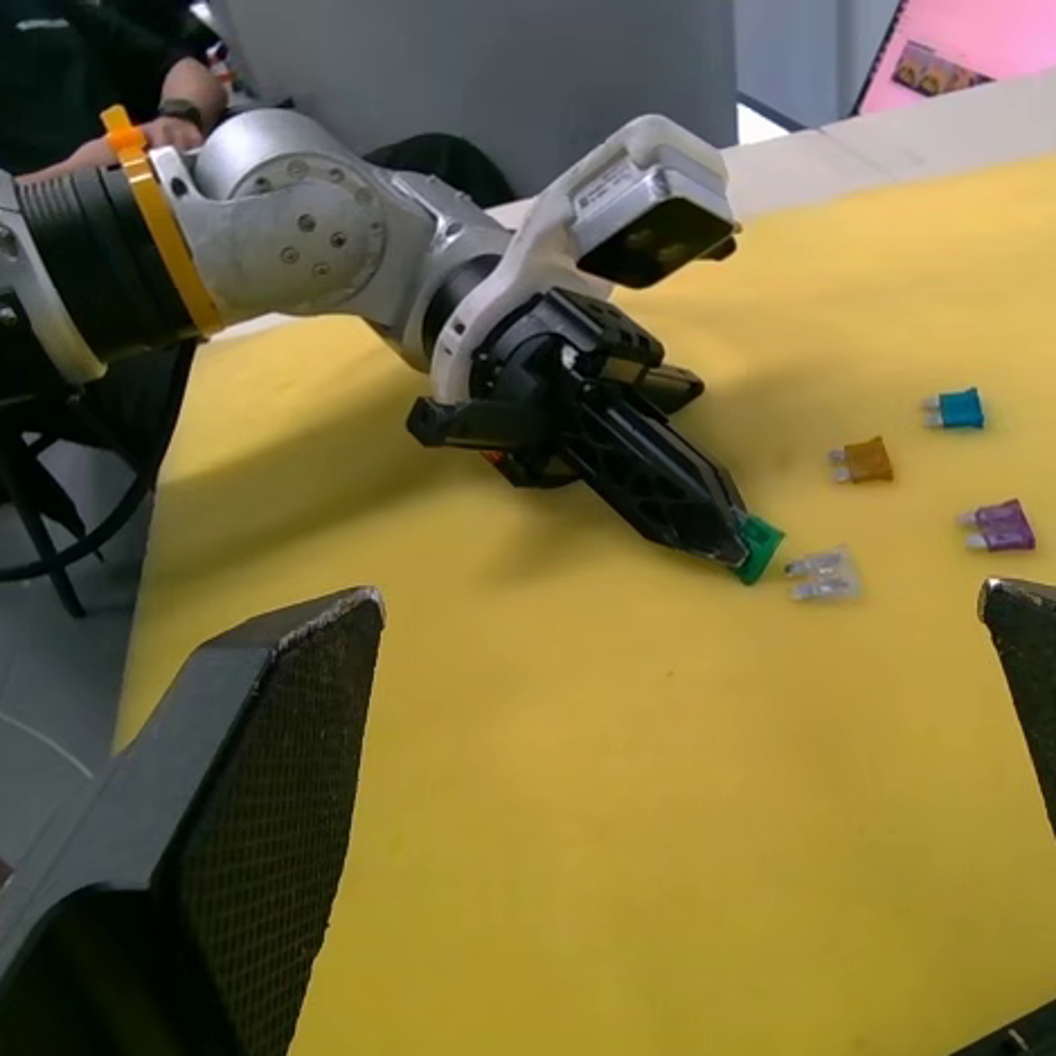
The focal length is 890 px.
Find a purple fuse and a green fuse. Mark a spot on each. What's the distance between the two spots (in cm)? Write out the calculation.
Purple fuse: pixel (998, 528), depth ≈ 26.4 cm
Green fuse: pixel (764, 539), depth ≈ 26.6 cm
Difference in the image plane ≈ 7.0 cm
Depth difference = 26.6 - 26.4 = 0.2 cm
Straight-line distance = sqrt(difference in the image plane^2 + depth difference^2) = sqrt(7.0^2 + 0.2^2) = 7.0 cm
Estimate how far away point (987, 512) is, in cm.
27.0
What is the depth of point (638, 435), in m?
0.277
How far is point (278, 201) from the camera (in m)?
0.286
